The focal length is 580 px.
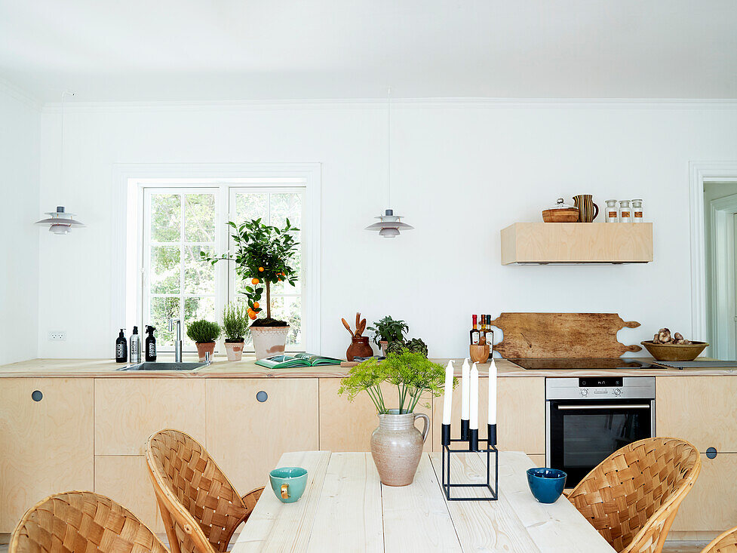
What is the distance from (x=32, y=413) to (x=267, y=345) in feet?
4.17

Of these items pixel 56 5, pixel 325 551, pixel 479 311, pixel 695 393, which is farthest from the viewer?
pixel 479 311

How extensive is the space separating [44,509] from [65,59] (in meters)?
2.63

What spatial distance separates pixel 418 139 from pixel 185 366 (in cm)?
198

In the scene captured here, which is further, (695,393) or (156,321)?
(156,321)

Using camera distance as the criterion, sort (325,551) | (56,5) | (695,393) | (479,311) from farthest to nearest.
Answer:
(479,311) → (695,393) → (56,5) → (325,551)

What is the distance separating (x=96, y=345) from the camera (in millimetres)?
3651

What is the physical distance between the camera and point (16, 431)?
10.1ft

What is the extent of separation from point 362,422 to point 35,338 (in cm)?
214

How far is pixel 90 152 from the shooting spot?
371 centimetres

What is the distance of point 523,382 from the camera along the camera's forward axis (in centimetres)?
307

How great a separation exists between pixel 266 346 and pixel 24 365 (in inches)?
53.1

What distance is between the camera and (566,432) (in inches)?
121

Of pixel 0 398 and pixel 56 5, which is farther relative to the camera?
pixel 0 398

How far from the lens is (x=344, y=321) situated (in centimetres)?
347

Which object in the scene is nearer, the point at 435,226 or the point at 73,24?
the point at 73,24

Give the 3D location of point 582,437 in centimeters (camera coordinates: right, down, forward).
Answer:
(113, 85, 307)

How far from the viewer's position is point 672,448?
5.79ft

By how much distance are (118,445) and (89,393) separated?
1.04 feet

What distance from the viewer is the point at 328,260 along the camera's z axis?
3639 millimetres

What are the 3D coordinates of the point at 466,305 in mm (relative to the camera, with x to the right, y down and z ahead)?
(610, 183, 3615)

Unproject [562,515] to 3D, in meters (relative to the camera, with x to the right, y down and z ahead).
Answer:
(0.50, 0.62, 1.51)

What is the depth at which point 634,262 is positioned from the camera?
11.1ft
